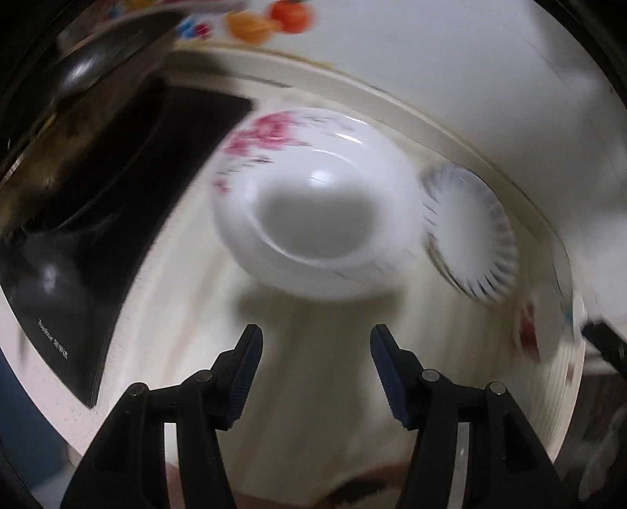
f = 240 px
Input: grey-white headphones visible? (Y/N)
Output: N.
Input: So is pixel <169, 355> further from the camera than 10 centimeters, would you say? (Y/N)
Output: Y.
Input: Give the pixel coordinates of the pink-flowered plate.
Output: <313, 207>
